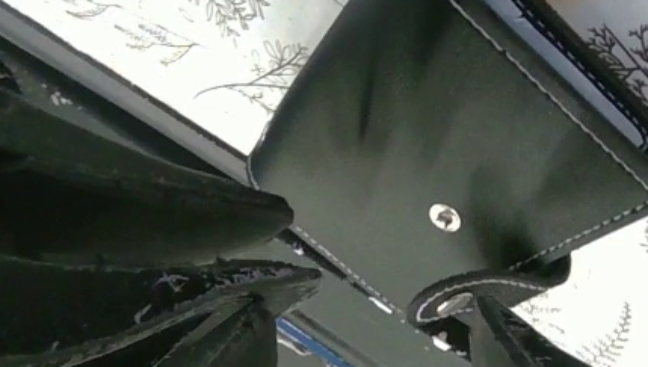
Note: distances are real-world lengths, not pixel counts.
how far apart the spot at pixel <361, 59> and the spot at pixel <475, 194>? ~0.041 m
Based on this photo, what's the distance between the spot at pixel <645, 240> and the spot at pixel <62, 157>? ~0.132 m
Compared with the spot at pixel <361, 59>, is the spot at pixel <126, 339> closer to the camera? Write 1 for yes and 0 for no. 1
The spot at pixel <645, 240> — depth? ~0.155 m
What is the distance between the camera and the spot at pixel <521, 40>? ~0.129 m
